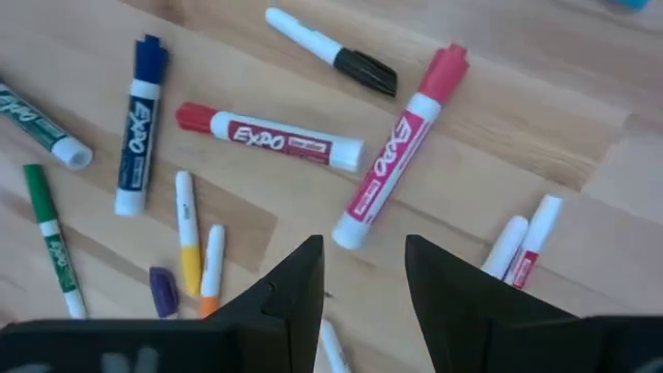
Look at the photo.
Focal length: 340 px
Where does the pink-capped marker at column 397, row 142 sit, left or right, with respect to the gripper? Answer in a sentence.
To reach the pink-capped marker at column 397, row 142, the hand has to go right.
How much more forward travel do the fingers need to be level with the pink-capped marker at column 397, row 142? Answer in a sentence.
Looking down the gripper's axis, the fingertips are behind the pink-capped marker at column 397, row 142 by 7.6 centimetres.
